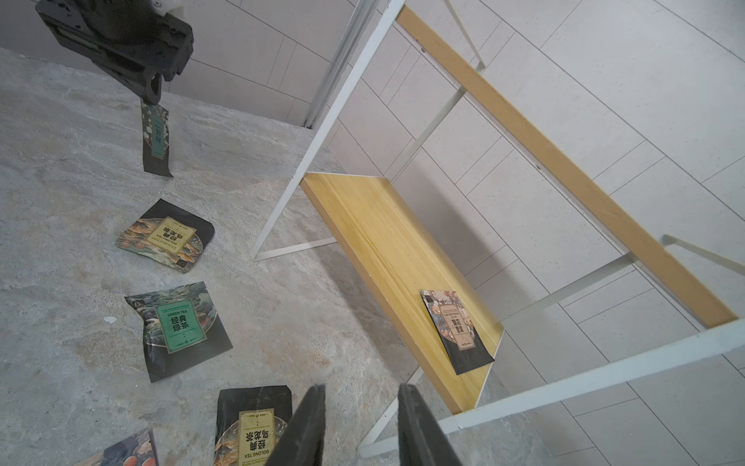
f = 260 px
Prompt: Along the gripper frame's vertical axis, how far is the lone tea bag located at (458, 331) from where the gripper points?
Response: Down by 12.5 centimeters.

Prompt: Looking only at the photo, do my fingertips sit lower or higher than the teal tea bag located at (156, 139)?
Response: Lower.

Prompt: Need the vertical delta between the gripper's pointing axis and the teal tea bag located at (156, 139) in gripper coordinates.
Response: Up by 5.1 centimeters.

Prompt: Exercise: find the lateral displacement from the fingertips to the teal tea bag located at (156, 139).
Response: Left by 28.5 centimeters.

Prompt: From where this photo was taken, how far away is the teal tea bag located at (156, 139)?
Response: Approx. 35.9 centimeters.

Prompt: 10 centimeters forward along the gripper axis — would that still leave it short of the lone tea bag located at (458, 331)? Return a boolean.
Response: True

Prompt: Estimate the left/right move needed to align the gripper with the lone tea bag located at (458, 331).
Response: Right by 10.8 centimeters.

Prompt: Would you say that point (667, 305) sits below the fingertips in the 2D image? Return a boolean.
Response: False.

